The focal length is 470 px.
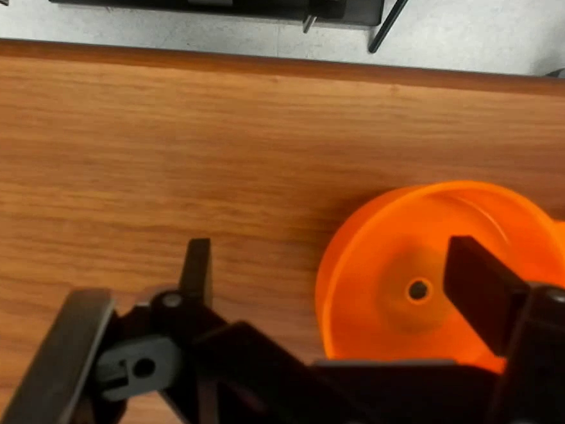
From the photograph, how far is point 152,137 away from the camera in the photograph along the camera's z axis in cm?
17.6

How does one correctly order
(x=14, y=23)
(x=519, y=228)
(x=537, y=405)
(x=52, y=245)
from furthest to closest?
(x=14, y=23), (x=52, y=245), (x=519, y=228), (x=537, y=405)

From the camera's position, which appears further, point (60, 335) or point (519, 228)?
point (519, 228)

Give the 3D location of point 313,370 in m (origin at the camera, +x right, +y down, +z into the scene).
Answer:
(0.006, 0.032, 0.095)

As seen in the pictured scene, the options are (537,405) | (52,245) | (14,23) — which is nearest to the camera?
(537,405)

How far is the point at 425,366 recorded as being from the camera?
100 millimetres

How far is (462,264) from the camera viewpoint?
0.532 feet

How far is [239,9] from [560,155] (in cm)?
78.7

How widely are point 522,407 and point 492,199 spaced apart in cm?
9.1

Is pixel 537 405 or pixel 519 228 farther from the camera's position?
pixel 519 228

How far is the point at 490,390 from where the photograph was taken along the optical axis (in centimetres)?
9.3

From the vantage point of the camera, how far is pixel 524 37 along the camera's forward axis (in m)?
0.894

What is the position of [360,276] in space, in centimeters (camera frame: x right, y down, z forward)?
(2.7, 2.3, 16.9)

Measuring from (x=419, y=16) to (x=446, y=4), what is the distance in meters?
0.052

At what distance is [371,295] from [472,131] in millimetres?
71

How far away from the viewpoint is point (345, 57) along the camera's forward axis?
901 mm

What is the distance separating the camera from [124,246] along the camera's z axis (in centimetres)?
18.3

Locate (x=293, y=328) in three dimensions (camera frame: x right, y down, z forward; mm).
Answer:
(4, 47, 192)

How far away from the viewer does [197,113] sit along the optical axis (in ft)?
0.575

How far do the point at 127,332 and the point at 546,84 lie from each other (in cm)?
16.7

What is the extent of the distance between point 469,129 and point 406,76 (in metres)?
0.030

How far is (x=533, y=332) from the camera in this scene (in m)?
0.103
